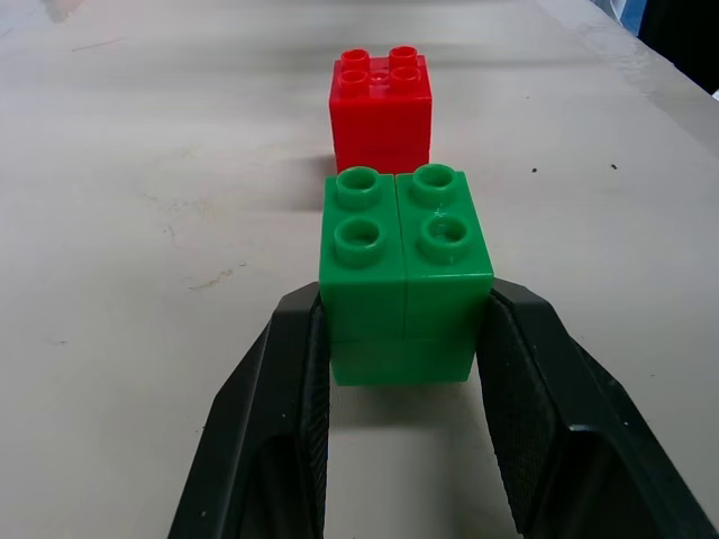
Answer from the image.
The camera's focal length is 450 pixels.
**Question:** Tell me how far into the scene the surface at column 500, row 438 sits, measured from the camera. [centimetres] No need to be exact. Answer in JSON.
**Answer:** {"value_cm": 9}

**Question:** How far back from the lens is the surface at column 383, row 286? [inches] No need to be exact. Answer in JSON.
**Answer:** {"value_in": 3}

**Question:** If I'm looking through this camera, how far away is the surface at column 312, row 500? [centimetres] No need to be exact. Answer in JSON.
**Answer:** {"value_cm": 7}

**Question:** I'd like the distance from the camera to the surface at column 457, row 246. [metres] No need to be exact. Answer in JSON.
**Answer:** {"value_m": 0.08}

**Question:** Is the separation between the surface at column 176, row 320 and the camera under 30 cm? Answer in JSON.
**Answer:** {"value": true}

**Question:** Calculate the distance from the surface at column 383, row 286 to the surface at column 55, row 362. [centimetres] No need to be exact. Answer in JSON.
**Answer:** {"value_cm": 9}

